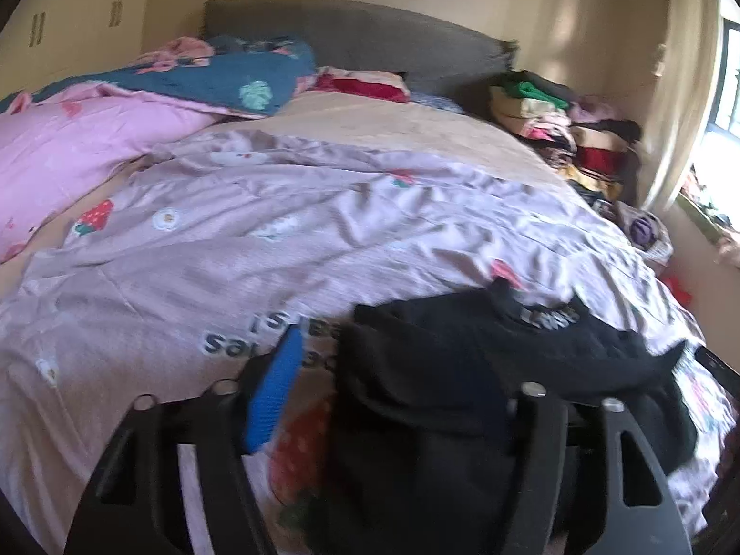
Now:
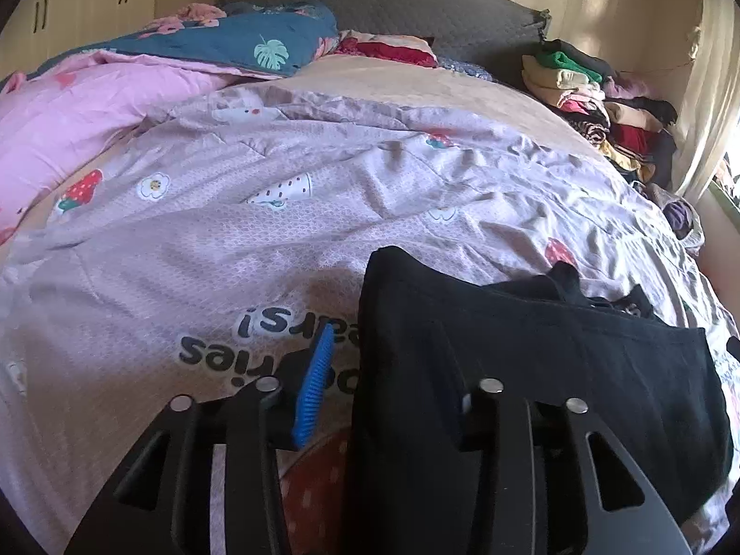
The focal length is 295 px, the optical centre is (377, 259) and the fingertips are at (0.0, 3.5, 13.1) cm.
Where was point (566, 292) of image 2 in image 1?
[500, 300]
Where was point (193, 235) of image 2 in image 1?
[208, 260]
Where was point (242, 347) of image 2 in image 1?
[253, 340]
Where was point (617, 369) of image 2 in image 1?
[557, 363]
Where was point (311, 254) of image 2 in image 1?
[300, 275]
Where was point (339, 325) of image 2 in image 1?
[322, 325]
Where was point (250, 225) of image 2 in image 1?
[252, 253]
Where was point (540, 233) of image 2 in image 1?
[484, 255]
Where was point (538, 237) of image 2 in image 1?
[482, 259]
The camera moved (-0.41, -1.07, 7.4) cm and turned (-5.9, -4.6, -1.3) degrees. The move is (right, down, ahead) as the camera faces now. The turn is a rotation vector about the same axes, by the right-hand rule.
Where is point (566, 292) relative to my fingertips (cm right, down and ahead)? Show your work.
Same point in image 1: (500, 300)
Lens distortion: too large to triangulate
Estimated depth ≈ 20.0 cm
Right of the camera ≈ 15.2 cm
Down from the camera ≈ 2.7 cm
Offset = (right, down, depth) - fingertips = (15.2, 2.7, 20.0) - (0.0, 3.5, 13.1) = (15.2, -0.8, 6.9) cm
Would closing now pinch that exact spot? no
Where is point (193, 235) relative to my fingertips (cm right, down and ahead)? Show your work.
Same point in image 1: (208, 260)
Lens distortion: large, but it mostly cancels out here
With the camera's turn undone = (208, 260) rotated by (5.9, 4.6, 1.3) degrees = (238, 227)
Shift in x = 238 - 193 = 45 px
Pixels from centre = 238 - 377 = -139 px
Depth = (focal length × move right - pixels from centre × move ahead) / shift = (295 × (-0.41) - (-139) × 7.4) / 45 = (-120.95 - (-1028.6)) / 45 = 907.65 / 45 = 20.2 cm
Right of the camera ≈ -14.7 cm
Down from the camera ≈ -1.9 cm
Offset = (right, down, depth) - fingertips = (-14.7, -1.9, 20.2) - (0.0, 3.5, 13.1) = (-14.7, -5.4, 7.1) cm
Would closing now pinch that exact spot? no
